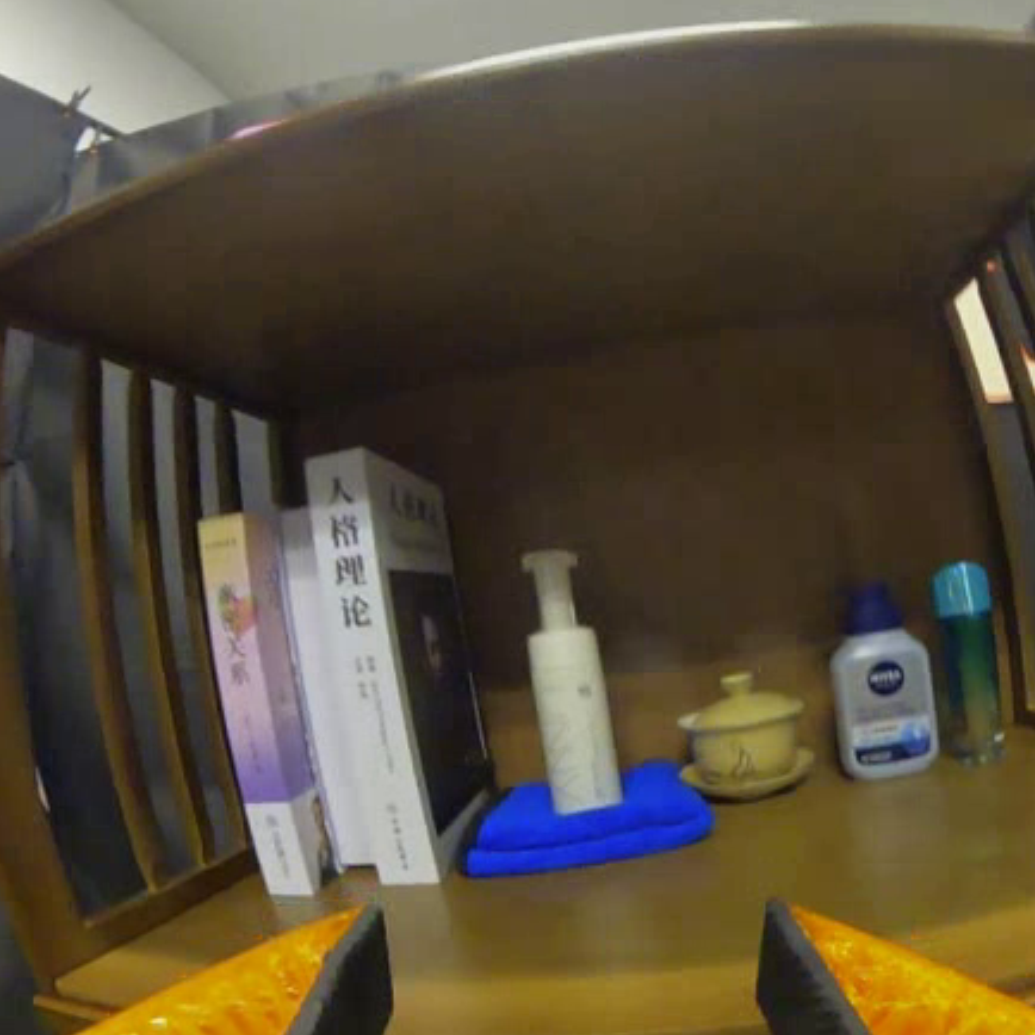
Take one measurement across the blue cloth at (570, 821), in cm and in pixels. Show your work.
Physical size ≈ 12.8 cm
Edge pixels: (473, 839), (703, 799)
Apparent size = sqrt((703 - 473)^2 + (839 - 799)^2) = 233 px
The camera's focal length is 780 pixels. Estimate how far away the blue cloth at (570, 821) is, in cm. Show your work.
Distance = focal length * physical size / apparent size = 780 * 12.8 / 233 = 42.8 cm
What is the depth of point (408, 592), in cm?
44.8
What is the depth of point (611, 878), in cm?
37.1
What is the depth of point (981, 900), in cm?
26.2
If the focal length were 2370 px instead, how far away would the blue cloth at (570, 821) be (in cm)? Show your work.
Distance = focal length * physical size / apparent size = 2370 * 12.8 / 233 = 130.2 cm
